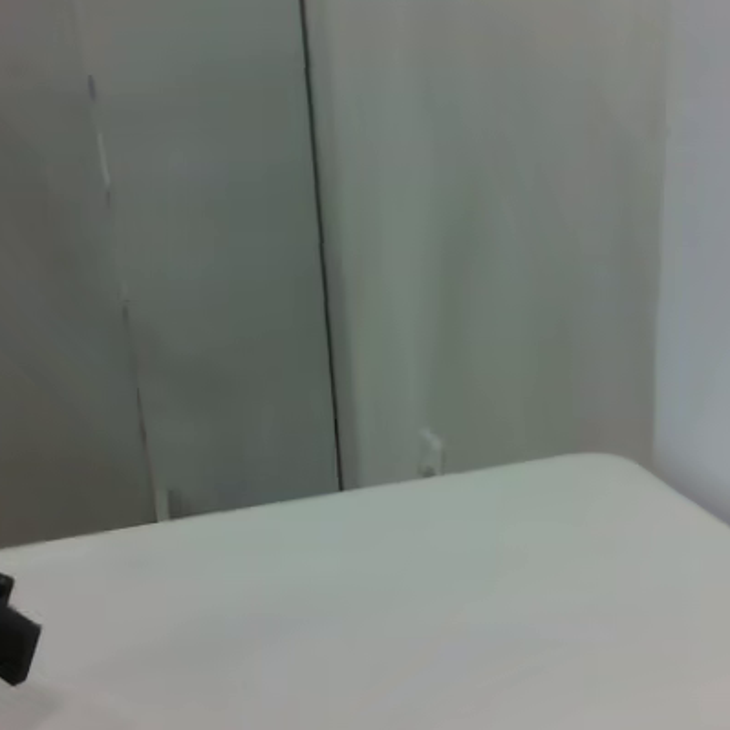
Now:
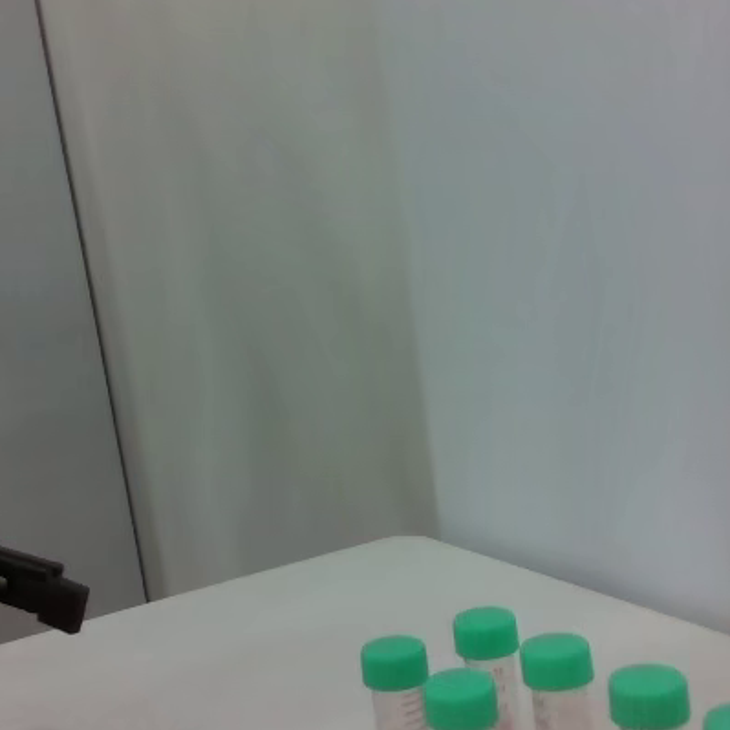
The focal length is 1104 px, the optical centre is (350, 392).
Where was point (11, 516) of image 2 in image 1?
[204, 285]
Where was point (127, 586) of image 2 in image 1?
[312, 378]
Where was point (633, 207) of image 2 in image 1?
out of view
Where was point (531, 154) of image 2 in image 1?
out of view
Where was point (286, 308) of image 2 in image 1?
[511, 116]
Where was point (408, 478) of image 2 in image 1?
[625, 356]
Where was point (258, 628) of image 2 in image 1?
[405, 564]
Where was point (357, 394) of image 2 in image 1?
[580, 241]
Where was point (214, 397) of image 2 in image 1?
[419, 201]
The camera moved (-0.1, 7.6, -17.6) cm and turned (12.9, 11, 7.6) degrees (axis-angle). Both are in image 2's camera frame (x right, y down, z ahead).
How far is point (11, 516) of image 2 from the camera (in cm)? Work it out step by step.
Same point in image 1: (204, 285)
Lens distortion: small
Without the rotation = (204, 285) rotated by (-12.9, -11, -7.6) degrees = (-19, 572)
Shift in y = 572 − 516 = 56 px
Pixels from centre = 572 − 392 = 180 px
Depth = (focal length × move down − pixels from centre × move ahead) ÷ shift = (1104 × 7.6 − 180 × (-17.6)) ÷ 56 = (8390.4 − (-3168)) ÷ 56 = 11558.4 ÷ 56 = 206.4 cm
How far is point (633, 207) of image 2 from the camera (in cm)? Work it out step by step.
Same point in image 1: out of view, so can't triangulate
Estimated depth ≈ 65.3 cm
